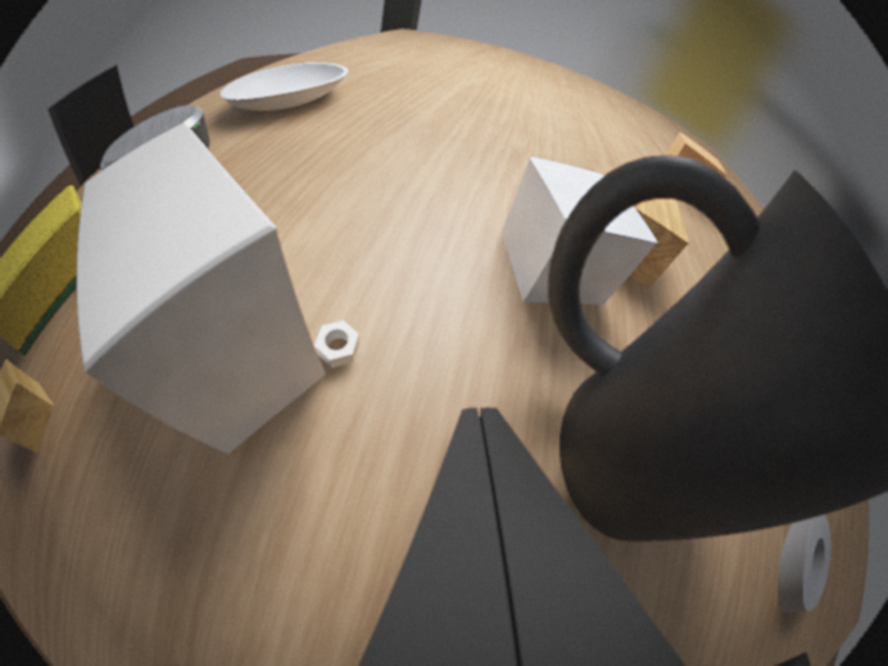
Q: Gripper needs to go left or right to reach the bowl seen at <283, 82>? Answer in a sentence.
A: Horizontally, the bowl seen at <283, 82> is offset from the gripper to the left.
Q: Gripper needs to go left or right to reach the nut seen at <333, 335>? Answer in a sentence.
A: Horizontally, the nut seen at <333, 335> is offset from the gripper to the left.
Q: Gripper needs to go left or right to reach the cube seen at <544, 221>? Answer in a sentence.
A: Horizontally, the cube seen at <544, 221> is offset from the gripper to the right.
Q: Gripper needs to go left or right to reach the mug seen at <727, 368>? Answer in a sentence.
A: Horizontally, the mug seen at <727, 368> is offset from the gripper to the right.
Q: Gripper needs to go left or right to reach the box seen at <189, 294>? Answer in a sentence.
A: Horizontally, the box seen at <189, 294> is offset from the gripper to the left.
